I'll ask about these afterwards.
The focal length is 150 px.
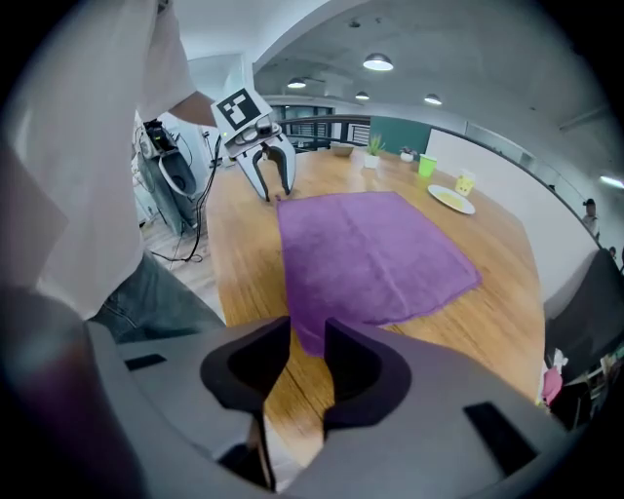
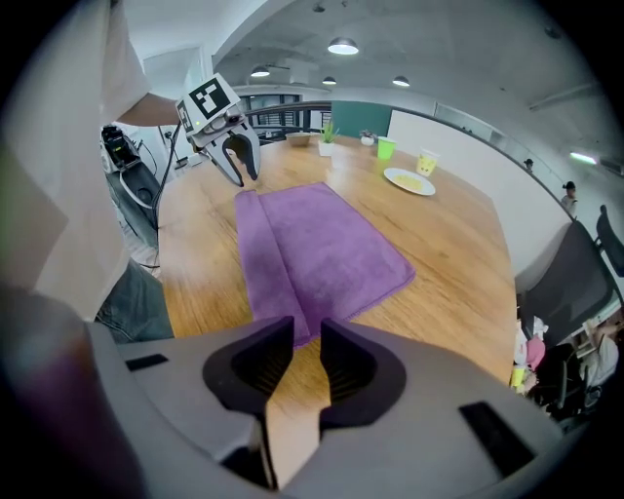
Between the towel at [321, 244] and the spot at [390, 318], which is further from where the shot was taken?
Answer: the towel at [321, 244]
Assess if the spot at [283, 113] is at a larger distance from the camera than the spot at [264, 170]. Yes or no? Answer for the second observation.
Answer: yes
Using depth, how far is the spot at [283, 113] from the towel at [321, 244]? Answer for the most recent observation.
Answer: about 226 inches
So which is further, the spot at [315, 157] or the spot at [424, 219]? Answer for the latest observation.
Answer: the spot at [315, 157]
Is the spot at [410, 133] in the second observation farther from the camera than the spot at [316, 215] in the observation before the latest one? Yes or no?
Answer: yes
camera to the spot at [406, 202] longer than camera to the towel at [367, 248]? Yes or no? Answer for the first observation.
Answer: yes
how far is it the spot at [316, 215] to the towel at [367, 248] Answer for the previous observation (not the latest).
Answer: about 4 inches
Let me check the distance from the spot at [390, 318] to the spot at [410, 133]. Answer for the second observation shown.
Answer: about 34 inches
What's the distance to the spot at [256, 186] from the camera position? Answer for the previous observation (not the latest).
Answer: about 10 inches
